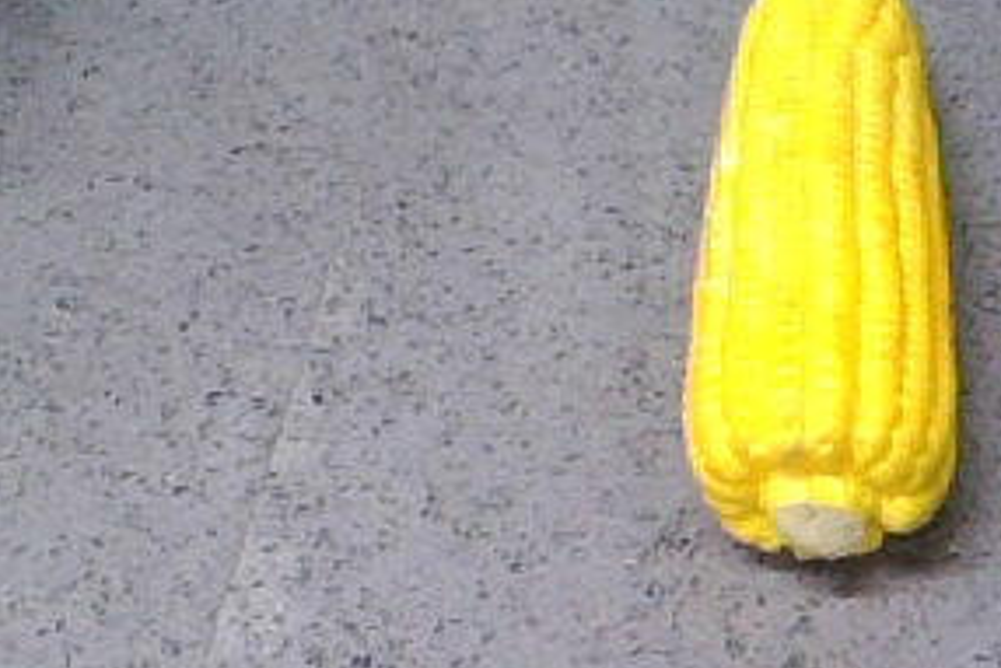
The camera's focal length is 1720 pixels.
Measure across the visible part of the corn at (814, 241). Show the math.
Real size ~ 4.8 cm
Edge pixels: (705, 241), (946, 241)
Size in the image = 946 - 705 = 241 px
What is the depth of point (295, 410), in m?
0.362
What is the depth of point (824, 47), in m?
0.372
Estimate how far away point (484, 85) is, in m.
0.432
